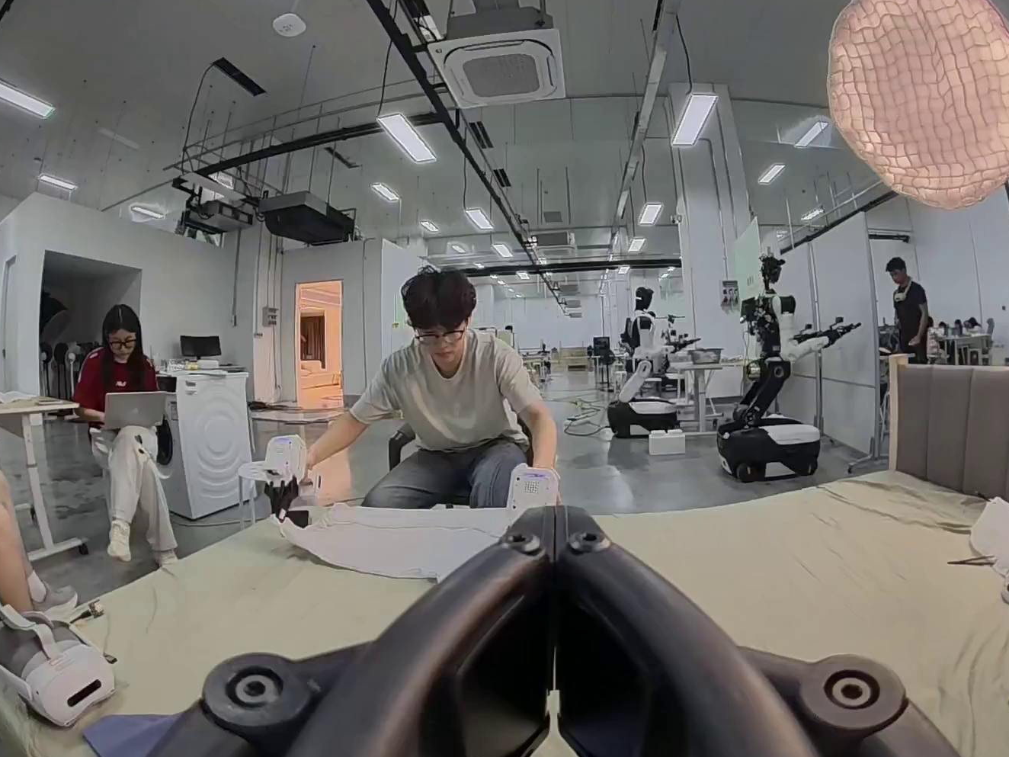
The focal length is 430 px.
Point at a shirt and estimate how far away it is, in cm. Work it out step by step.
Location: (467, 409)
Edge pixels: (359, 397), (534, 385)
Size in the image = √((534 − 359)² + (397 − 385)²) = 175 px
Real size ≈ 62.7 cm
Distance = focal length × real size ÷ size in the image = 430 × 62.7 ÷ 175 = 154.1 cm
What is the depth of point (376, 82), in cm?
540.2
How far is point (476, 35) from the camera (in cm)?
282.8
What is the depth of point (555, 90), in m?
3.586
